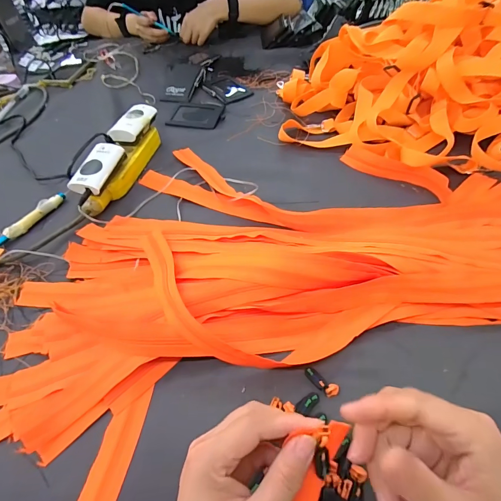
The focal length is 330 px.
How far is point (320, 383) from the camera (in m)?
0.33
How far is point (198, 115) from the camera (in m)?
0.67
